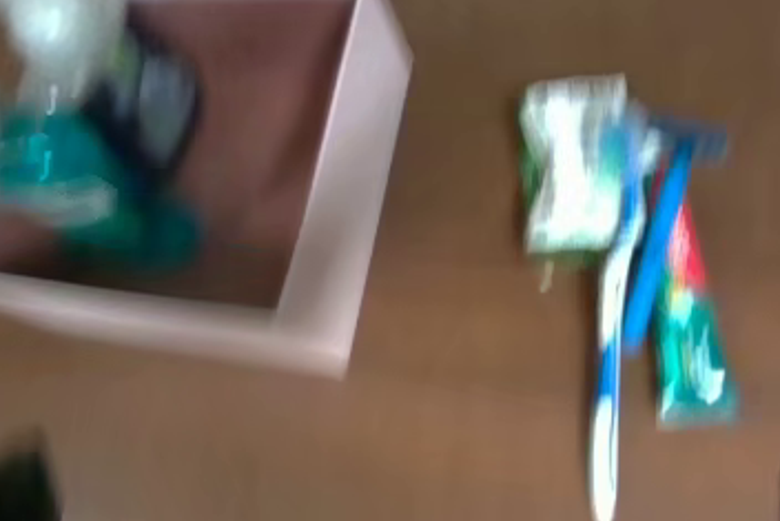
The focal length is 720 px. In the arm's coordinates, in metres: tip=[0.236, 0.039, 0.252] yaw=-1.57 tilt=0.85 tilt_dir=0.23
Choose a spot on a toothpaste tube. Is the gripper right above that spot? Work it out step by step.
Toothpaste tube: at (696, 378)
Where the gripper would land: (541, 500)
Error right in the image ≈ 0.074 m
Error up in the image ≈ 0.052 m
Image right, in the arm's axes = (cos(yaw), sin(yaw)) = (cos(-1.57), sin(-1.57)) = (0.001, -1.000)
Image up, in the arm's axes = (-sin(yaw), cos(yaw)) = (1.000, 0.001)
Move = error right × image right + error up × image up = 0.074 × (0.001, -1.000) + 0.052 × (1.000, 0.001) = (0.052, -0.074) m
New position = tip + move = (0.236, 0.039) + (0.052, -0.074) = (0.288, -0.035) m
Length of the move = √(0.052² + (-0.074)²) = 0.090 m
Lined up (within 0.02 m)? 0.090 ≥ 0.02, so no
